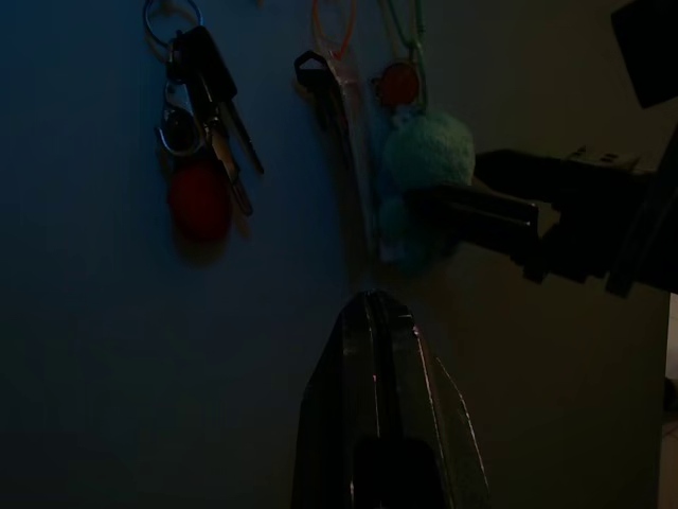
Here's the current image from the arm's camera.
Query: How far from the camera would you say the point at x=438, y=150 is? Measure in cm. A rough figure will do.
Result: 24 cm.
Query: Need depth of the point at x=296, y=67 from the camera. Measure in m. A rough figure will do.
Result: It's 0.22 m away.
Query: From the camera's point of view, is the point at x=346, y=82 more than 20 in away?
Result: No
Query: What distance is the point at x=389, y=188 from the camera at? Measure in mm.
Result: Somewhere near 250 mm.
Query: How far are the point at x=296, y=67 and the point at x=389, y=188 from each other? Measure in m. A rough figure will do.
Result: They're about 0.08 m apart.
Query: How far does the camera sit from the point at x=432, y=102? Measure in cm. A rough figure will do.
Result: Estimated at 26 cm.
